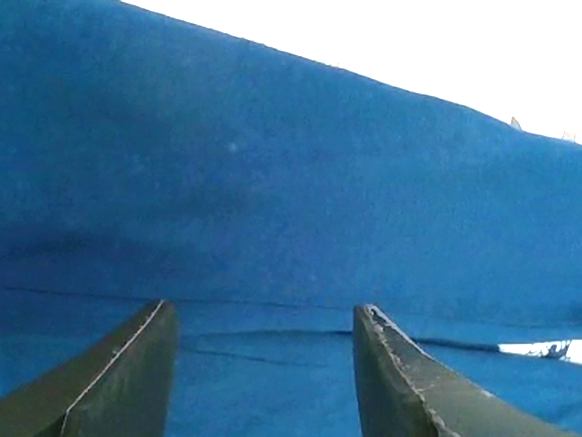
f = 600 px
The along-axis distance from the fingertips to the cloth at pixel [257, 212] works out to 2 in.
